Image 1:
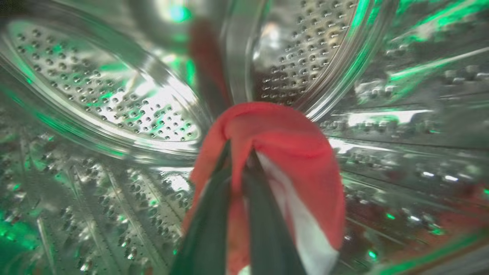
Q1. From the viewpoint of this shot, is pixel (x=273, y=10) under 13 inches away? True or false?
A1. true

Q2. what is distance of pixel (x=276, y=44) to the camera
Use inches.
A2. 10.4

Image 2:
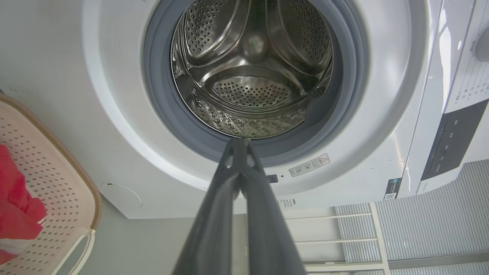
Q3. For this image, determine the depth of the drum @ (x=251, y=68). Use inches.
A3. 25.9

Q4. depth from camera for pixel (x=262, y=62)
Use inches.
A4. 25.3

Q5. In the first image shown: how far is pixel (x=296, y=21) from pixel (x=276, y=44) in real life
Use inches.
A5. 1.6

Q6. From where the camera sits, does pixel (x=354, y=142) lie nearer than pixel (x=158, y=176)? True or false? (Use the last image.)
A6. true

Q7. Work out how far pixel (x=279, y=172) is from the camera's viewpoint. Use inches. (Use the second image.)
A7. 15.9

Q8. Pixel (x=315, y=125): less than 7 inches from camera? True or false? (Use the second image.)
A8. false

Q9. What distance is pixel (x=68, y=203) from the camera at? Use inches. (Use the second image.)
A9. 14.3

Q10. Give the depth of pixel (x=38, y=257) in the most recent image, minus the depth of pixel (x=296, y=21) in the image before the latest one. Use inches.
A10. 2.0

